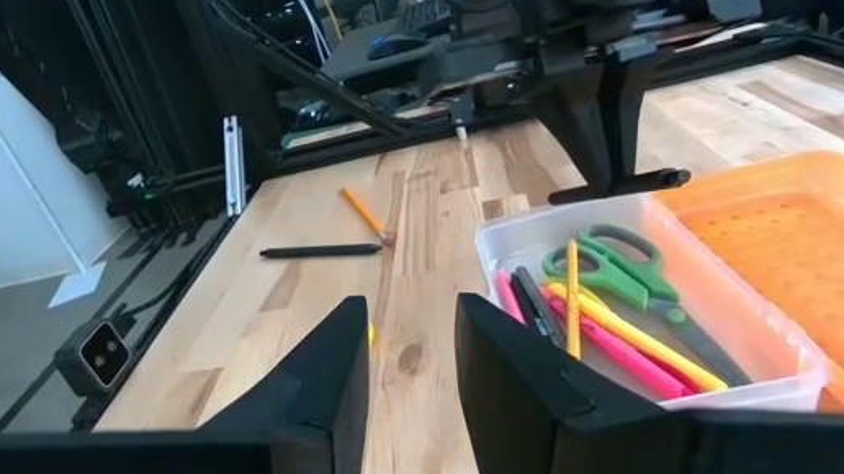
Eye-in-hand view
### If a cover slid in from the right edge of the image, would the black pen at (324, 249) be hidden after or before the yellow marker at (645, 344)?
After

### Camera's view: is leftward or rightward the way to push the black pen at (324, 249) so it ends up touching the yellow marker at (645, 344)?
Rightward

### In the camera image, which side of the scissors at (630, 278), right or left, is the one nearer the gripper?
Left

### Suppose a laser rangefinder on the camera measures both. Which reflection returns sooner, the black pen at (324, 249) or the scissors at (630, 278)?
The scissors

